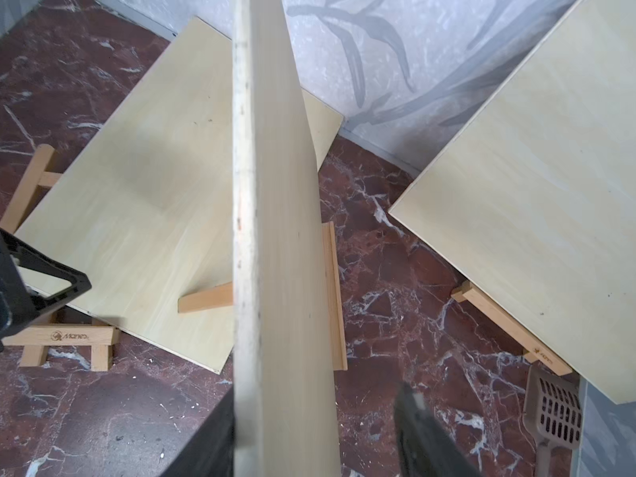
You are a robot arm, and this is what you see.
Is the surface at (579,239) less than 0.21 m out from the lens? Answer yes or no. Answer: No.
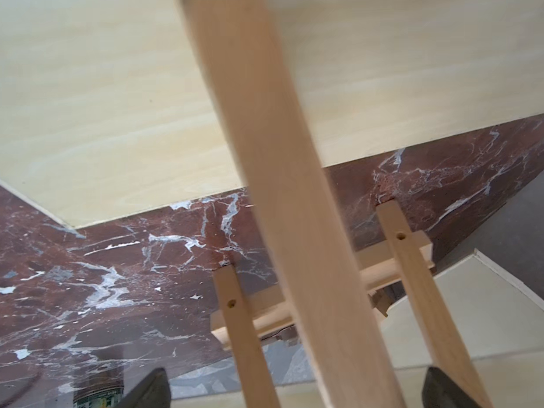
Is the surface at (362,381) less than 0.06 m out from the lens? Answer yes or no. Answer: No.
